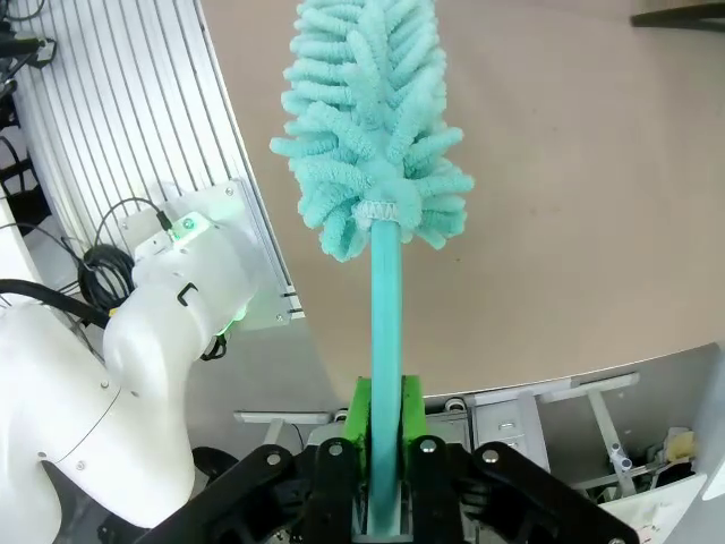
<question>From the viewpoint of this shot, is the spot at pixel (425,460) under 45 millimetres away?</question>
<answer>No</answer>
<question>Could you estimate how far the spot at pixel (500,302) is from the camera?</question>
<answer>Approximately 416 millimetres</answer>
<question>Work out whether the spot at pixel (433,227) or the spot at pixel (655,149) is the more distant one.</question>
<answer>The spot at pixel (655,149)</answer>
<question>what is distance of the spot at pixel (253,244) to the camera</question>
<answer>Approximately 546 millimetres</answer>
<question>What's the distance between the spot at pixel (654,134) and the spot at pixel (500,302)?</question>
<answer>Approximately 234 millimetres</answer>
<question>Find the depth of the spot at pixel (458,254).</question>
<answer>Approximately 401 millimetres</answer>
